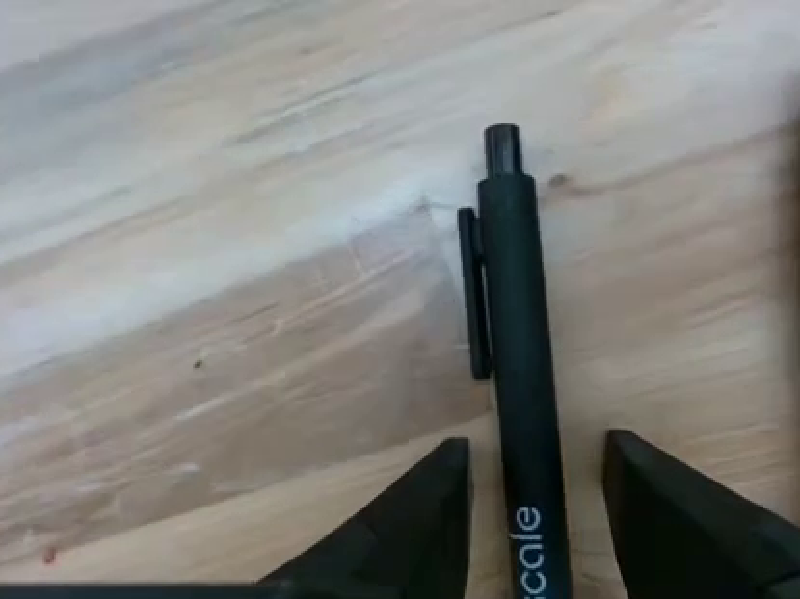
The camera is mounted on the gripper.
**How far does the slim matte-black pen seen at column 519, row 366 sit to either side of the jaws?**
It's 0.3 cm left.

